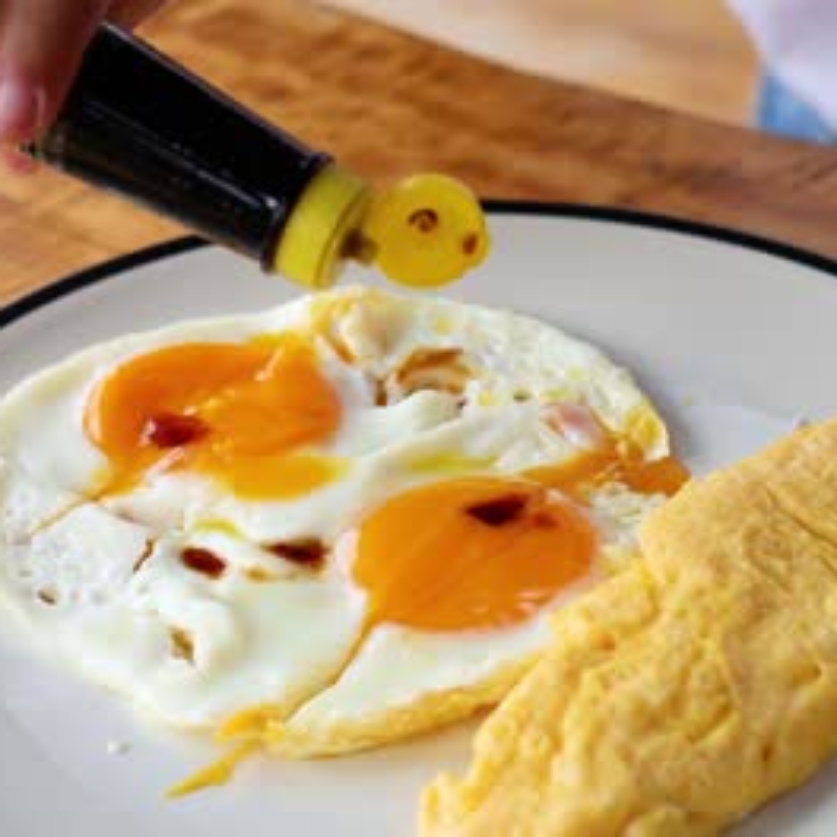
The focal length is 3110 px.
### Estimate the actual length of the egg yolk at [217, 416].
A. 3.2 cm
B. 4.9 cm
B

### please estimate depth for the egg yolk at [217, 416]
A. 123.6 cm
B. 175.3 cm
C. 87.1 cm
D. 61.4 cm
D

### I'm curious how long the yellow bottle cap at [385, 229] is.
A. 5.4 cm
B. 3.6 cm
B

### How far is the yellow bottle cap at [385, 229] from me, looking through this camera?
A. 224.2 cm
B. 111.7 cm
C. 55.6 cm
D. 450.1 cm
C

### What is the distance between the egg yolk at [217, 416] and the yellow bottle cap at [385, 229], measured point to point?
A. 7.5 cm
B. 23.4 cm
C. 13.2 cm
A

